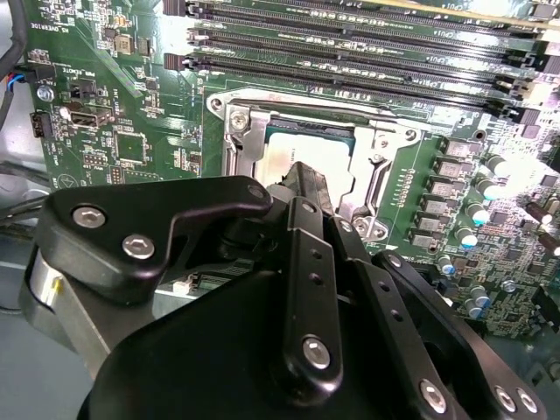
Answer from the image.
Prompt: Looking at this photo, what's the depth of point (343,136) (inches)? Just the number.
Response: 6

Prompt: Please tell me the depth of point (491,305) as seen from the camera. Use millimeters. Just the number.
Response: 209

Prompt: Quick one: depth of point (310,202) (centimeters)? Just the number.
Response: 12

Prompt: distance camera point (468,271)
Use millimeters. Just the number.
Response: 198

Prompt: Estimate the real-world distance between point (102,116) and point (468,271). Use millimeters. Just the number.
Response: 213

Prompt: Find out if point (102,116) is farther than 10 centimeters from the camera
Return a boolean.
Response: True

